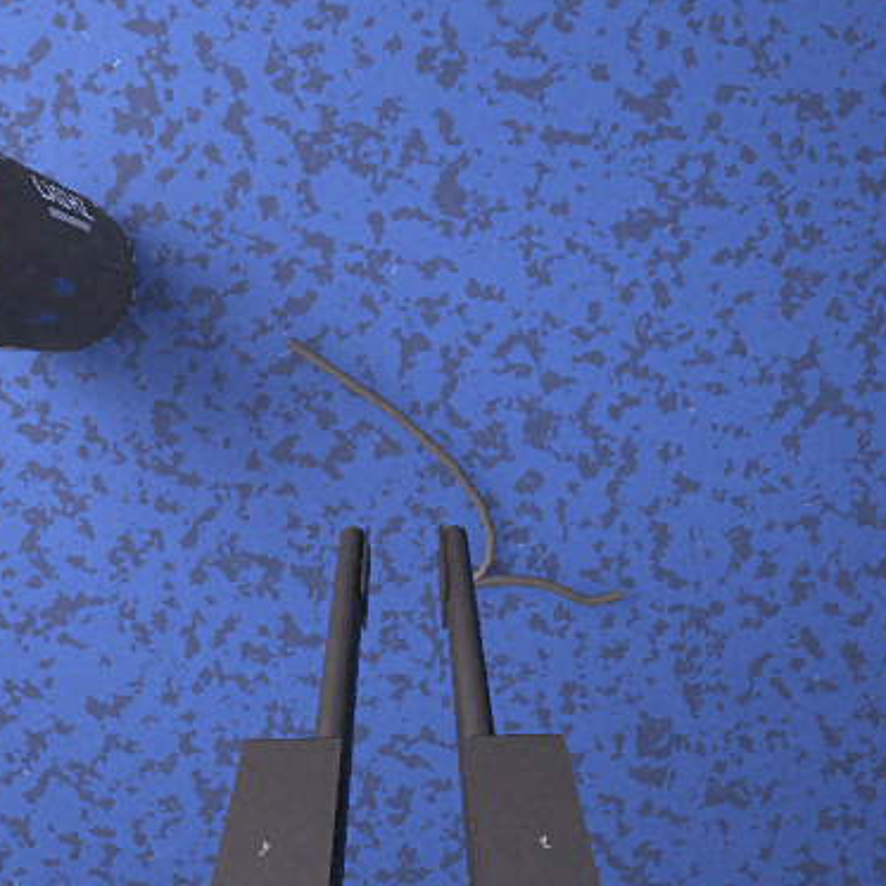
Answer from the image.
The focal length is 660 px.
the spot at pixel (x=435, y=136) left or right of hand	Right
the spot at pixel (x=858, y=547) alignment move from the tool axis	20.2 cm right, then 7.8 cm down
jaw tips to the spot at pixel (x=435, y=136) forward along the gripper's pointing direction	16.5 cm
